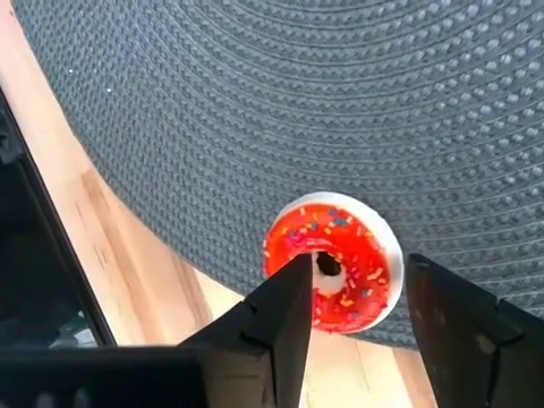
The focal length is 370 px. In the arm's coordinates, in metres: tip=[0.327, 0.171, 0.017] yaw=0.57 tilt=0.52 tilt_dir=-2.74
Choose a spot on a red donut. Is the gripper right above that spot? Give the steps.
Red donut: pixel (349, 245)
Where the gripper would land: (362, 267)
Error right in the image ≈ -0.004 m
Error up in the image ≈ 0.007 m
Image right, in the arm's axes = (cos(yaw), sin(yaw)) = (cos(0.57), sin(0.57)) = (0.842, 0.540)
Image up, in the arm's axes = (-sin(yaw), cos(yaw)) = (-0.540, 0.842)
Move = error right × image right + error up × image up = -0.004 × (0.842, 0.540) + 0.007 × (-0.540, 0.842) = (-0.007, 0.004) m
Goal = tip + move = (0.327, 0.171) + (-0.007, 0.004) = (0.320, 0.175) m
Length of the move = √((-0.007)² + 0.004²) = 0.008 m
Lined up (within 0.02 m)? 0.008 < 0.02, so yes
